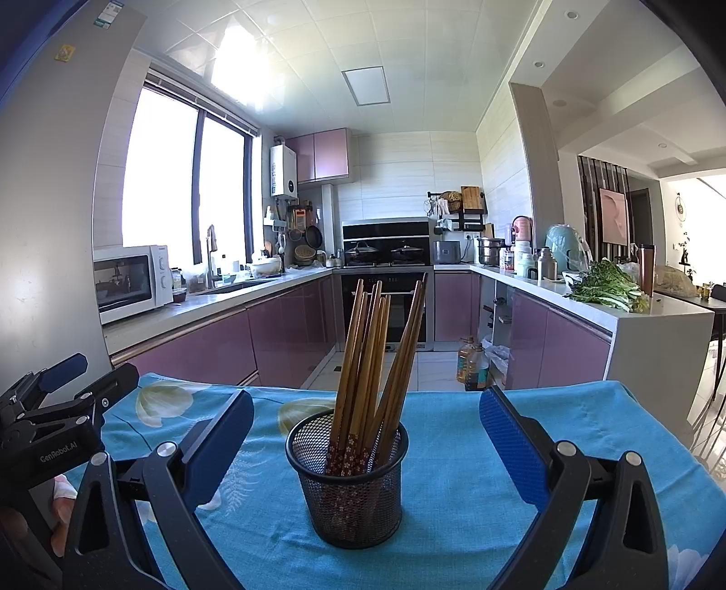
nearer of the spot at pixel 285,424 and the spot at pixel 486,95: spot at pixel 285,424
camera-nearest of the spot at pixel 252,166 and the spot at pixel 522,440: spot at pixel 522,440
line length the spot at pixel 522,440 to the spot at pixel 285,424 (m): 0.34
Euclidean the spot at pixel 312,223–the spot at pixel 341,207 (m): 0.37
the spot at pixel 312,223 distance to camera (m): 2.92
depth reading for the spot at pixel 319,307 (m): 2.28
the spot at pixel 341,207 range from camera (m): 2.91
